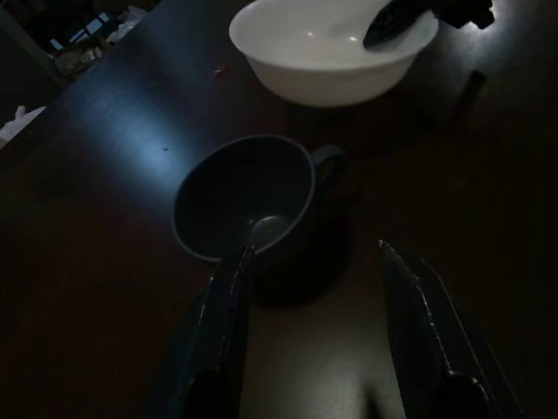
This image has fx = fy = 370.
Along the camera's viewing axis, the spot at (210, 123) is 0.403 m out.
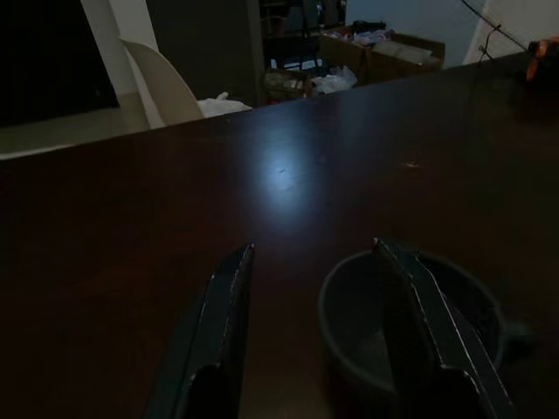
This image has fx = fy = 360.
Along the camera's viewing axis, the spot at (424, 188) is 0.396 m out.
